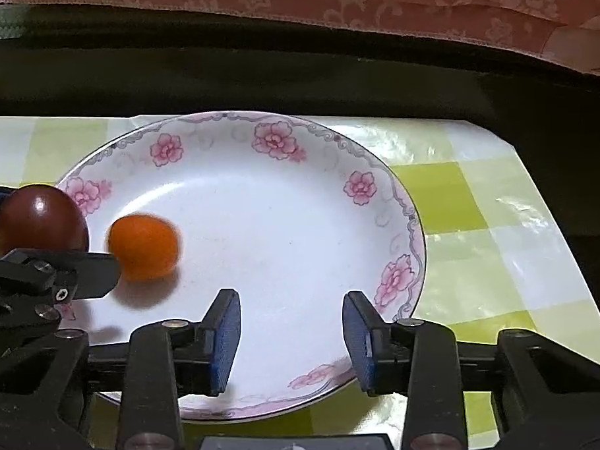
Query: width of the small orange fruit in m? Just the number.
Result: 0.033
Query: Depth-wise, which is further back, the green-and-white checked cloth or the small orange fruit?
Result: green-and-white checked cloth
